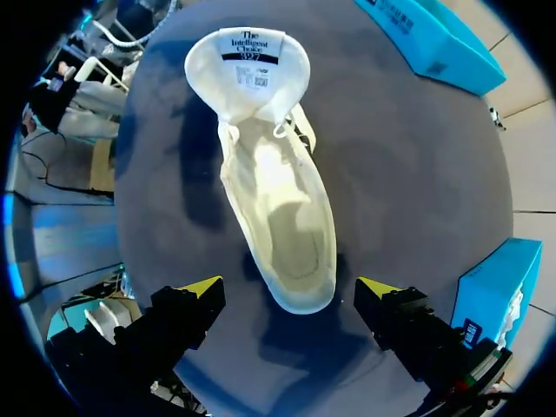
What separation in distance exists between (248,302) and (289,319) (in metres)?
0.065

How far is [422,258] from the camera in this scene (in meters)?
0.225

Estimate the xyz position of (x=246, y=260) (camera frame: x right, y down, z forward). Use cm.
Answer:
(-5.8, 6.2, 23.3)

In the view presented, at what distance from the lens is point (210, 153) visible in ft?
0.764

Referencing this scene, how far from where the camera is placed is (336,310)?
231mm

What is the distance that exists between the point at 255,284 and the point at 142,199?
0.789 ft

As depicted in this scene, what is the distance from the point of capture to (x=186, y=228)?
23.6 cm

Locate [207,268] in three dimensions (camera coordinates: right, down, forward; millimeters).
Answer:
(-119, 79, 236)

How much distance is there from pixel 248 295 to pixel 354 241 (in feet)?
0.537

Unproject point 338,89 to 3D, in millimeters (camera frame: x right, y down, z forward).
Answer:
(74, -189, 226)

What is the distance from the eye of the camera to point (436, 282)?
0.224 m

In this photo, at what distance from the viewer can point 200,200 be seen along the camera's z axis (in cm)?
23.4

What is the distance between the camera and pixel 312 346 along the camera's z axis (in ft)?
0.765

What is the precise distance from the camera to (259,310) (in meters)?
0.234

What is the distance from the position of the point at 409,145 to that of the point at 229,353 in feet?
1.482

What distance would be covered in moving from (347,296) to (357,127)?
9.42 inches

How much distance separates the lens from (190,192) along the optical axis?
0.235 meters

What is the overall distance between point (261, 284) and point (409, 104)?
37.3 cm
